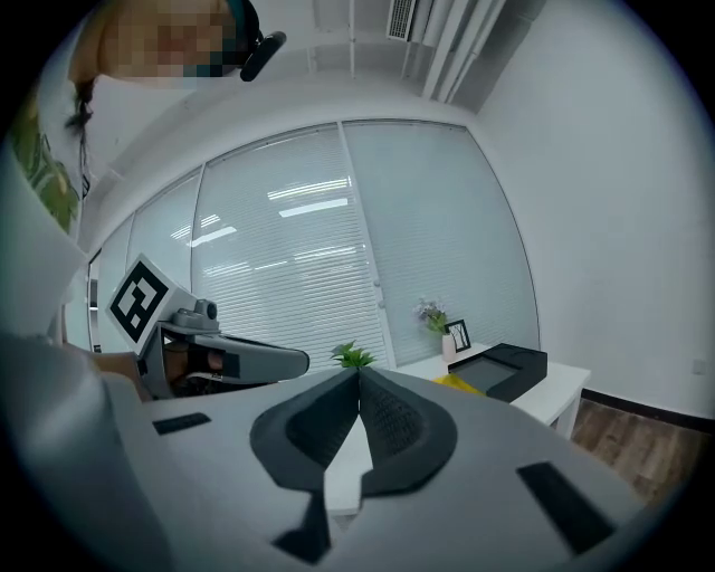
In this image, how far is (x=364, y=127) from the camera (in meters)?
0.983

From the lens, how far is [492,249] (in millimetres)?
880

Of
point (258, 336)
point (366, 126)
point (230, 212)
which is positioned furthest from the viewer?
point (366, 126)

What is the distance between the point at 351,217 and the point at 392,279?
15.89 inches

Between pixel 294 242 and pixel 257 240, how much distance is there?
0.226 metres

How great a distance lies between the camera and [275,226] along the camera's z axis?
86.2cm

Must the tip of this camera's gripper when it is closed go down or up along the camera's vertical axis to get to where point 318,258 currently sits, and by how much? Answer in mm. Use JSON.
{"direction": "up", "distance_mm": 183}

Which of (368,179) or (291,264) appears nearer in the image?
(291,264)

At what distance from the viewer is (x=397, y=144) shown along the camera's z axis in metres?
0.964

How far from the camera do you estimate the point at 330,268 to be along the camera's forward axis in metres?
0.835

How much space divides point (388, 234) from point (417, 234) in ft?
0.535

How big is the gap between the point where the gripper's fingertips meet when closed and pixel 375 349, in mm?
733

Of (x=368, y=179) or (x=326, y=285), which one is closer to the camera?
(x=326, y=285)

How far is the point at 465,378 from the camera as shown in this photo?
0.423 metres

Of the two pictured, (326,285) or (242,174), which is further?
(242,174)

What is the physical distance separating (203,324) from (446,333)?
819 millimetres

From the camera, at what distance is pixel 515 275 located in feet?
2.835

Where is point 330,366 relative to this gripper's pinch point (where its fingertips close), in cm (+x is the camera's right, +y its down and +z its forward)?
(-13.1, 35.0, 65.8)

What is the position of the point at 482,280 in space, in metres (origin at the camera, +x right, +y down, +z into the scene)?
(0.714, -0.018, 0.850)

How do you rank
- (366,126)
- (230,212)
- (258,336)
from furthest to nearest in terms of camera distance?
(366,126)
(230,212)
(258,336)

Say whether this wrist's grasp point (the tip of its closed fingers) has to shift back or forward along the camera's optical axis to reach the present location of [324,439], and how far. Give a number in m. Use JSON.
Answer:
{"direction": "back", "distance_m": 0.040}

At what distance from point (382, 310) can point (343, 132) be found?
1.231 m

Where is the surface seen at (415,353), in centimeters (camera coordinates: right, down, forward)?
(28.4, 35.0, 79.0)

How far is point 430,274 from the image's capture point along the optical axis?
84.5 centimetres

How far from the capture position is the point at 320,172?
922 mm

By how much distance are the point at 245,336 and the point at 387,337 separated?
73.4cm

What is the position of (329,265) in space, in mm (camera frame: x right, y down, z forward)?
(-149, -94, 838)
